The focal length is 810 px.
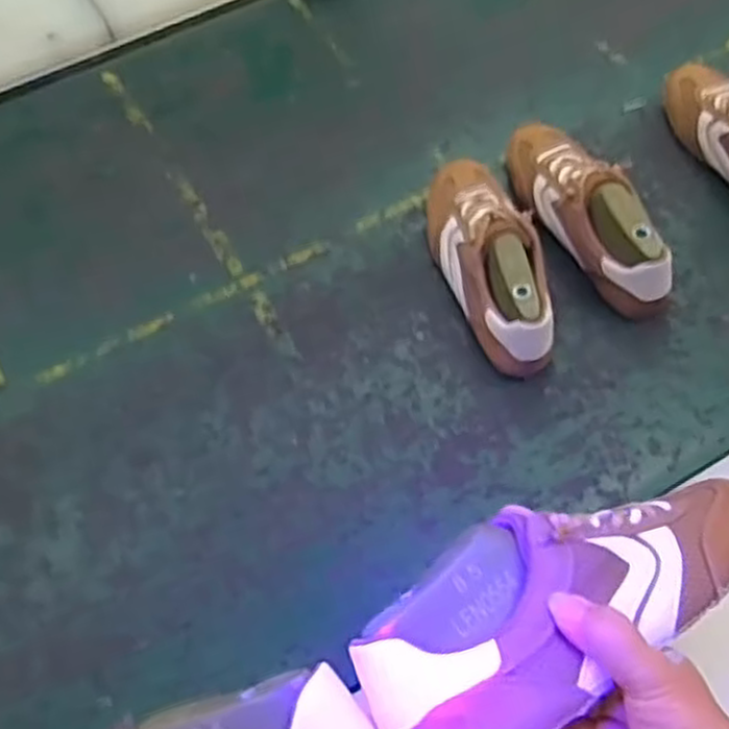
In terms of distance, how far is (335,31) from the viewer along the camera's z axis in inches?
42.94

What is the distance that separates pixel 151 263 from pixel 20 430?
0.22 m

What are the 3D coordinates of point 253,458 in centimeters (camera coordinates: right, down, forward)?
(-9.9, 8.7, 74.3)

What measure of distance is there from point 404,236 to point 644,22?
46.5cm

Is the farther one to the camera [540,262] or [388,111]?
[388,111]

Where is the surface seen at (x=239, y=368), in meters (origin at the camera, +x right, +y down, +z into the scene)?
(-0.121, 0.006, 0.805)

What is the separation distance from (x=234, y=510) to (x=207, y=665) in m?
0.13

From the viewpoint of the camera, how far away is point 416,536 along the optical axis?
0.69 metres

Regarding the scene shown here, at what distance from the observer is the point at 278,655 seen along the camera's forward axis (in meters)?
0.63

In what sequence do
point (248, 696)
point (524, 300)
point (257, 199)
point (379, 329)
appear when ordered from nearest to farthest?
point (248, 696)
point (524, 300)
point (379, 329)
point (257, 199)

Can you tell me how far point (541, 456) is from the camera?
2.348ft

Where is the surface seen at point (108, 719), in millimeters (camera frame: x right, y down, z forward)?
(-198, 278, 630)

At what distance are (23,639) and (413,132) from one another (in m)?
0.68

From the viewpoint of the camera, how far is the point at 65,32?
3.522ft

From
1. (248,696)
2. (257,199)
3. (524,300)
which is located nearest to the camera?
(248,696)

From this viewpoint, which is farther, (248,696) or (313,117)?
(313,117)

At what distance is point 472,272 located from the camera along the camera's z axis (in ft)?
2.52

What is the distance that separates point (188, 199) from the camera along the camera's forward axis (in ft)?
3.06

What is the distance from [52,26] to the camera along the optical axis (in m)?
1.08

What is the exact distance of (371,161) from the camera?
953 millimetres

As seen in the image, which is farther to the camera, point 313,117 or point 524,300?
point 313,117

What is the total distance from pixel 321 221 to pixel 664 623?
61.9 centimetres

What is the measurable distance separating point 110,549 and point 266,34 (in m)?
0.71
